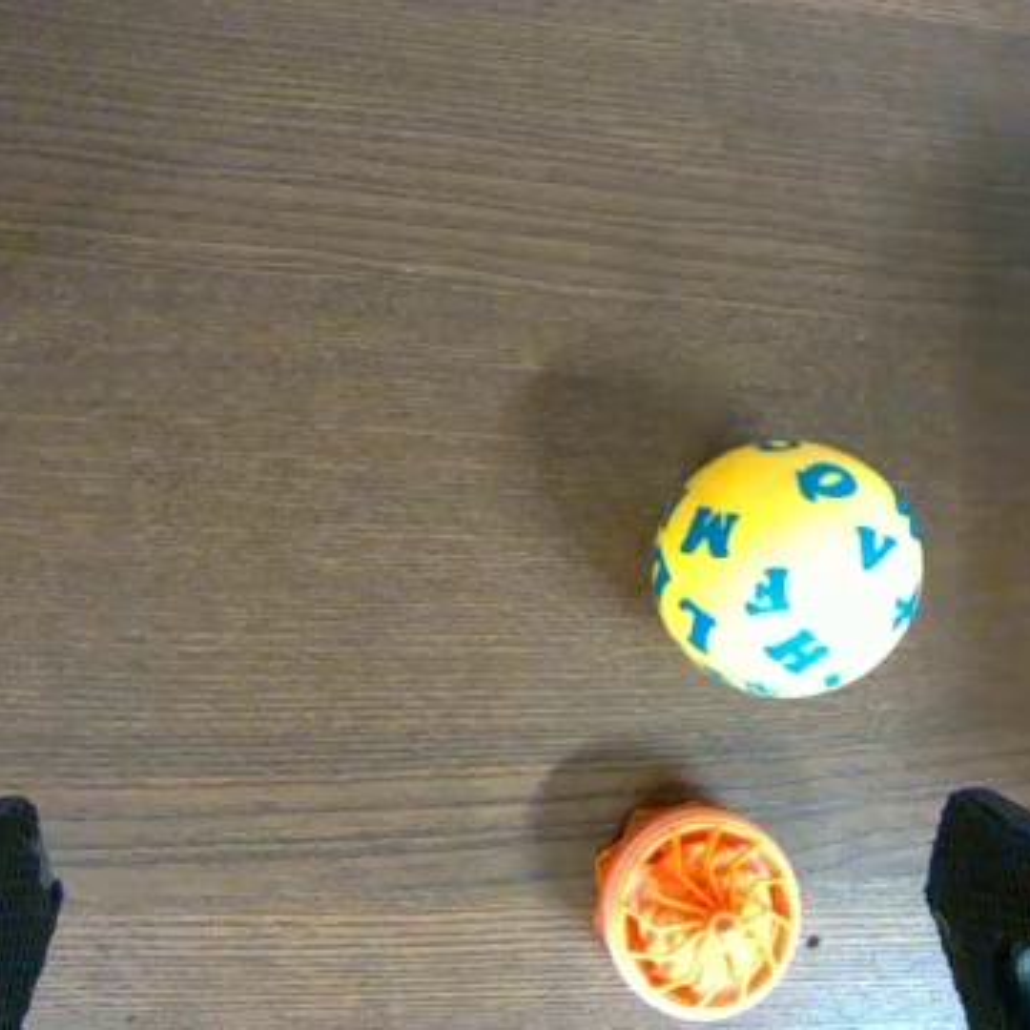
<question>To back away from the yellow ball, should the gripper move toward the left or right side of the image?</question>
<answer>Left.</answer>
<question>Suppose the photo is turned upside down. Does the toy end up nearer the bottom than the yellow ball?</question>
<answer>No.</answer>
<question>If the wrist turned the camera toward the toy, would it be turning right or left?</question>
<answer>Right.</answer>
